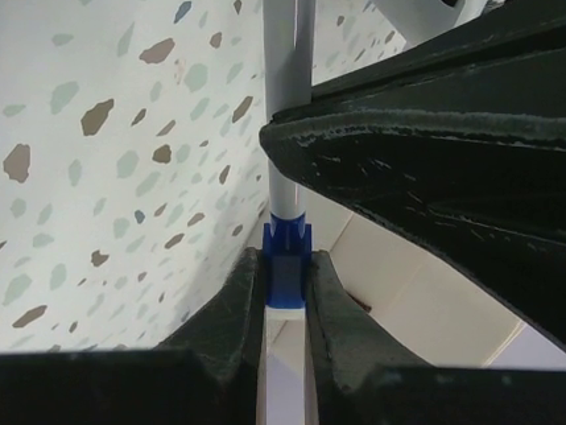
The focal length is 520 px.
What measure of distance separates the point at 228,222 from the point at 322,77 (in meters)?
0.148

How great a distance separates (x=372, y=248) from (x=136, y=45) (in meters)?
0.320

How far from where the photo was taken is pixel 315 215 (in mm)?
492

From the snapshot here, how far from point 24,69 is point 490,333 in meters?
0.329

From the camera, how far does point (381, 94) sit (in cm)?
9.0

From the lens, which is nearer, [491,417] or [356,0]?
[491,417]

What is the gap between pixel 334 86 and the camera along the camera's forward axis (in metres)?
0.104

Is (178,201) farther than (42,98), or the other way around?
(178,201)

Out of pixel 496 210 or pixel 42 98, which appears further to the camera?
pixel 42 98

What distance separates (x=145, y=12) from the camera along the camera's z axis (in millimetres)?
211

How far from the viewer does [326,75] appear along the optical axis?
0.429m

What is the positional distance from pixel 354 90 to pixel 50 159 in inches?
6.52

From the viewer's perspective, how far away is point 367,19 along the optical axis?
42.2 cm

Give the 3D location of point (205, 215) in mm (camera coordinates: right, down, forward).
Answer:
(-60, 2, 403)

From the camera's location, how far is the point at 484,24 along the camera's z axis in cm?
8.8

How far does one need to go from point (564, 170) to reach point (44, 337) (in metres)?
0.315

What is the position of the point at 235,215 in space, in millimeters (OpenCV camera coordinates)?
(-42, 2, 462)

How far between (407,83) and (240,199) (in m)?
0.361

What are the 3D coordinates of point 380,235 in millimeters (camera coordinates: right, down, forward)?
(89, 21, 476)

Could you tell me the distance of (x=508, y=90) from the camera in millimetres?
69

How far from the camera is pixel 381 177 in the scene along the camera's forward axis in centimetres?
9.8

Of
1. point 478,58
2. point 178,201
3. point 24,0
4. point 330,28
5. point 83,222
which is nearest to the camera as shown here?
point 478,58

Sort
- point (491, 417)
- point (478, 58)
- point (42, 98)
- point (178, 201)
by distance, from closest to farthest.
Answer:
point (491, 417), point (478, 58), point (42, 98), point (178, 201)
